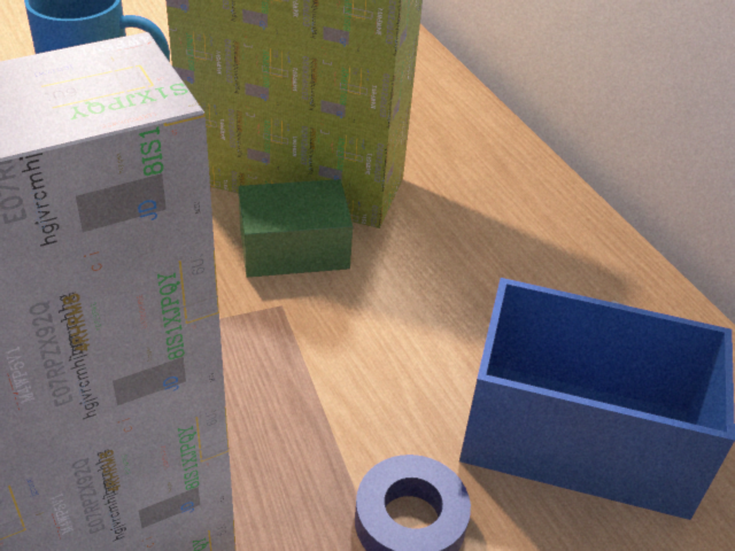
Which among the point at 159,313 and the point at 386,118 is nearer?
the point at 159,313

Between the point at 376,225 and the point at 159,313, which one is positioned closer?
the point at 159,313

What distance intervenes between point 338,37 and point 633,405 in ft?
0.98

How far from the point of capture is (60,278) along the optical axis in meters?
0.32

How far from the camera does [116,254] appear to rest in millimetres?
323

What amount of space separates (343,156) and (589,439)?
0.27 metres

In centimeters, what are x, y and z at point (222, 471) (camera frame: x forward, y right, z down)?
(43.9, -6.8, 9.2)

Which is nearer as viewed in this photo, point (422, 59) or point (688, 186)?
point (688, 186)

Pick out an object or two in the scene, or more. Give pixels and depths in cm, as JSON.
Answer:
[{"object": "bin", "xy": [608, 372], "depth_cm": 58.0}, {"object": "block", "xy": [294, 227], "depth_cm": 63.0}]

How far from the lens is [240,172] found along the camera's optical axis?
700 millimetres

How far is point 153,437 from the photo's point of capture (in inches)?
15.68

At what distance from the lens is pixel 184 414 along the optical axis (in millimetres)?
398

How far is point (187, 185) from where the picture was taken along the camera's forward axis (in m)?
0.32

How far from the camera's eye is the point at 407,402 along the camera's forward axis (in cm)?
58.1

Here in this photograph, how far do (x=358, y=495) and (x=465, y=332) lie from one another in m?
0.16

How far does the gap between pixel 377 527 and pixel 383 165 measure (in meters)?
0.27

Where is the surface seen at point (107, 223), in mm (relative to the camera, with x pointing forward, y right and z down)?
(312, -87, -17)

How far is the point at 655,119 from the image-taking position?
2.247 feet
